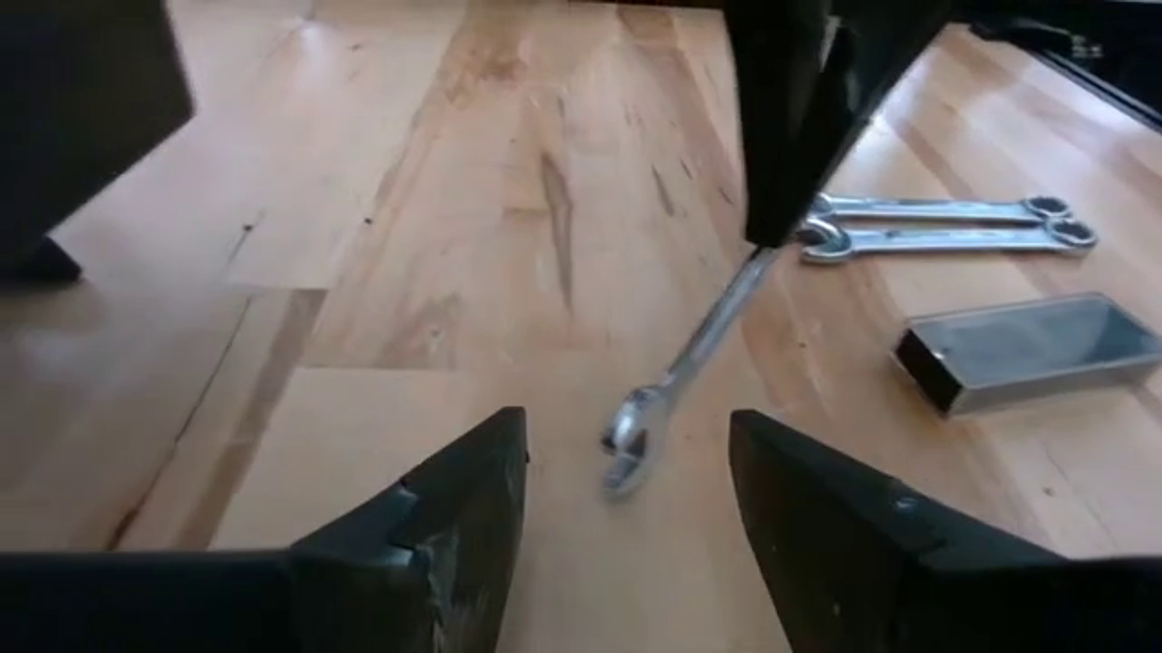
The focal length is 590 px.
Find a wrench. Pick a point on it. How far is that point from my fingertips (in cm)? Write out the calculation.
Where the fingertips would meet: at (639, 436), depth ≈ 11.0 cm
Wrench: at (1063, 236), depth ≈ 20.8 cm
Ahead = object depth - fingertip depth = 20.8 - 11.0 = 9.8 cm
Right of the fingertips ≈ 16.1 cm
Down from the fingertips ≈ -5.4 cm
Total distance = √(ahead² + right² + down²) = √(9.8² + 16.1² + (-5.4)²) = 19.6 cm
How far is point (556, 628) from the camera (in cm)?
10.8
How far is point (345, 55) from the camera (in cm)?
31.5
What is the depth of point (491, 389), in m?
0.149
